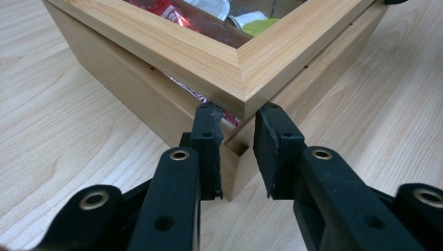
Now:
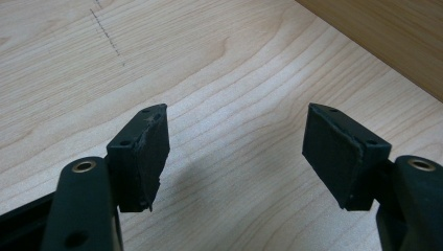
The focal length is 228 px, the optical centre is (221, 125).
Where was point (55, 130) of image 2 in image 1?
out of view
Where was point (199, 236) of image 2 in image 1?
out of view
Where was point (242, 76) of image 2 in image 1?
[65, 197]
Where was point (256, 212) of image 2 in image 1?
out of view
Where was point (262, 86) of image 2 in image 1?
hidden
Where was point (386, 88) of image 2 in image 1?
hidden
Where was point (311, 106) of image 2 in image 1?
on the gripper
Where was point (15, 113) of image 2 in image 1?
out of view
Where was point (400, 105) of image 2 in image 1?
hidden
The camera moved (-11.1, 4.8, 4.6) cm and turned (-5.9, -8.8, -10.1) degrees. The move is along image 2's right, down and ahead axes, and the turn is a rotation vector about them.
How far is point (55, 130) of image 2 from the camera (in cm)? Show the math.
Same point in image 1: out of view, so can't triangulate
Depth by eye ≈ 12.8 cm
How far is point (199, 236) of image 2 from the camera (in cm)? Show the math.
Same point in image 1: out of view, so can't triangulate
Depth by eye ≈ 10.1 cm
